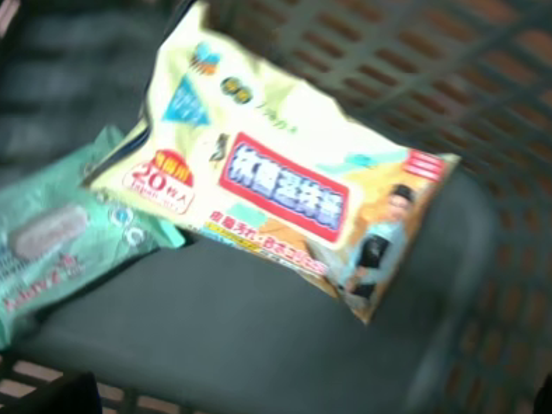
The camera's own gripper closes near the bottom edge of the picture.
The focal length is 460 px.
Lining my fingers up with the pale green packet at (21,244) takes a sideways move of 16 centimeters to the left.
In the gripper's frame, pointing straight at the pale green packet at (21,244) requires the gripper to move down.
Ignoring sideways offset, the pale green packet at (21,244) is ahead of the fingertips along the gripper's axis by 15 centimeters.
